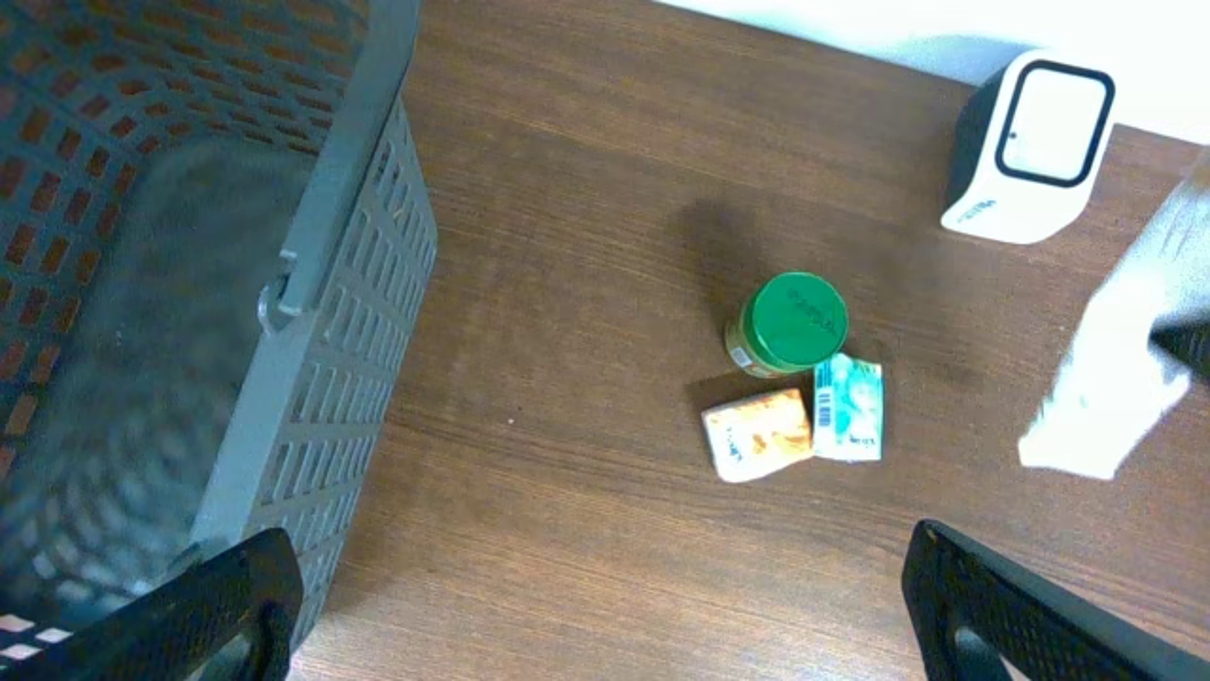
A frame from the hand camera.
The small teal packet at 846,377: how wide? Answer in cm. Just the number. 5.0
